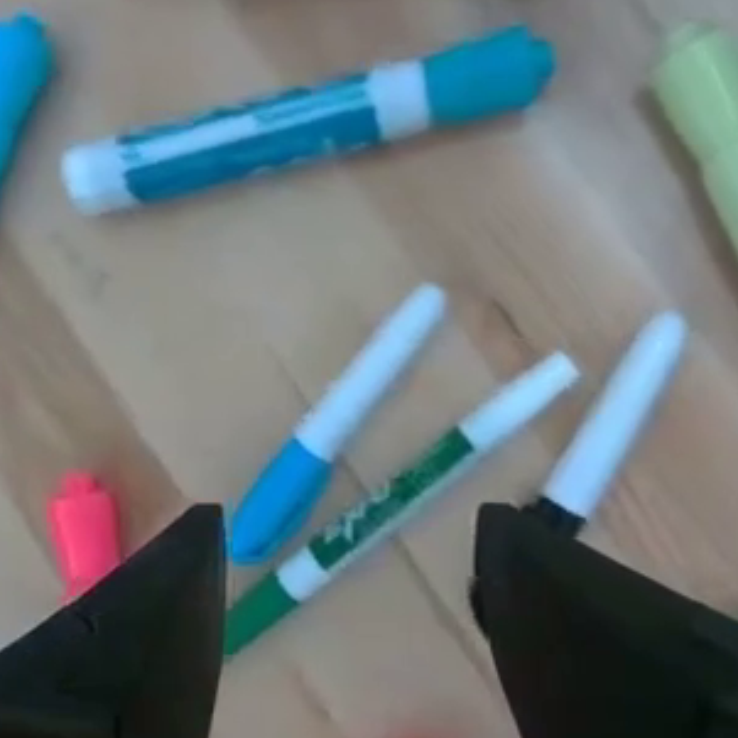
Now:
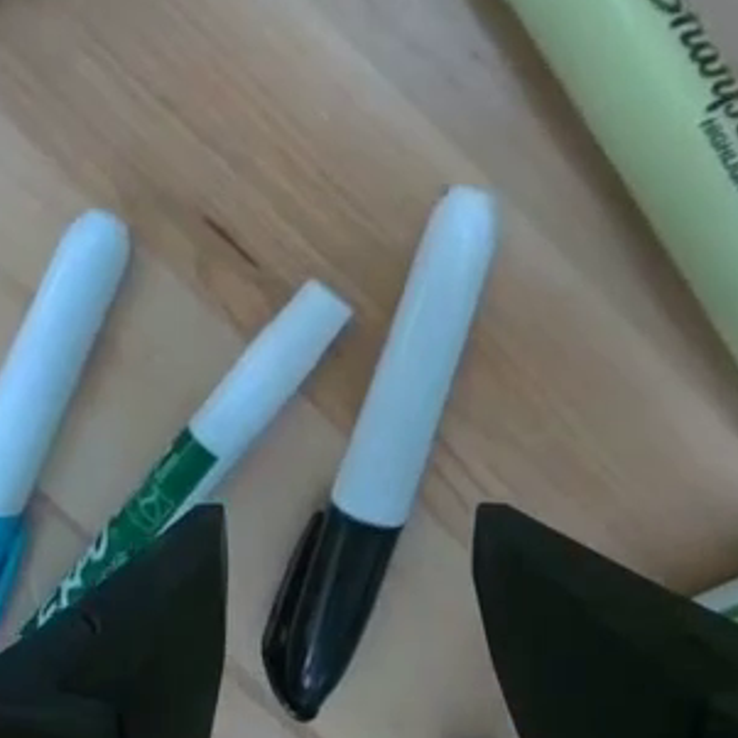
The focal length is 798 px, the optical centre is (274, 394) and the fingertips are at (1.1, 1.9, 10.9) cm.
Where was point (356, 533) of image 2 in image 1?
[555, 518]
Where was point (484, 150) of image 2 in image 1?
[682, 291]
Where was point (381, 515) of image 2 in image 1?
[577, 508]
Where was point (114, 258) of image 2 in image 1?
[435, 315]
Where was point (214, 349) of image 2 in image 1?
[477, 385]
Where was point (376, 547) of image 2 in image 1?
[567, 529]
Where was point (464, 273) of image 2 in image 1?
[657, 364]
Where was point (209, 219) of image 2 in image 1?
[498, 304]
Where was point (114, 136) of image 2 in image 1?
[449, 244]
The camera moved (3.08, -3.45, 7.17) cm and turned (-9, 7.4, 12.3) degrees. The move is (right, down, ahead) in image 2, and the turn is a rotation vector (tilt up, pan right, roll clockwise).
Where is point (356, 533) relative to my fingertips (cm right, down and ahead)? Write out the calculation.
Same point in image 1: (555, 518)
Lens distortion: small
Corrected for the turn = (555, 518) rotated by (9, -7.4, -12.3) degrees = (449, 341)
Disparity in y = 341 − 533 = -192 px
Pixels from centre = 341 − 394 = -53 px
Depth = (focal length × move down − pixels from centre × move ahead) / disparity = (798 × (-3.45) − (-53) × 7.17) / (-192) = (-2753.1 − (-380.01)) / (-192) = -2373.09 / (-192) = 12.4 cm
Right of the camera = (x − centre x) × depth / focal length = (356 − 274) × 12.4 / 798 = 1.3 cm
Down from the camera = (y − centre y) × depth / focal length = (533 − 394) × 12.4 / 798 = 2.2 cm
From the fingertips = (right, down, depth) − fingertips = (1.3, 2.2, 12.4) − (1.1, 1.9, 10.9) = (0.2, 0.3, 1.5) cm
Between the fingers? maybe
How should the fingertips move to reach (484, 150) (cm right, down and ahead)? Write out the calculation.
Same point in image 1: (682, 291)
Lens distortion: small
Corrected for the turn = (682, 291) rotated by (9, -7.4, -12.3) degrees = (530, 96)
Disparity in y = 96 − 150 = -54 px
Pixels from centre = 96 − 394 = -298 px
Depth = (focal length × move down − pixels from centre × move ahead) / disparity = (798 × (-3.45) − (-298) × 7.17) / (-54) = (-2753.1 − (-2136.66)) / (-54) = -616.44 / (-54) = 11.4 cm
Right of the camera = (x − centre x) × depth / focal length = (484 − 274) × 11.4 / 798 = 3.0 cm
Down from the camera = (y − centre y) × depth / focal length = (150 − 394) × 11.4 / 798 = -3.5 cm
From the fingertips = (right, down, depth) − fingertips = (3.0, -3.5, 11.4) − (1.1, 1.9, 10.9) = (1.9, -5.4, 0.5) cm
Between the fingers? no
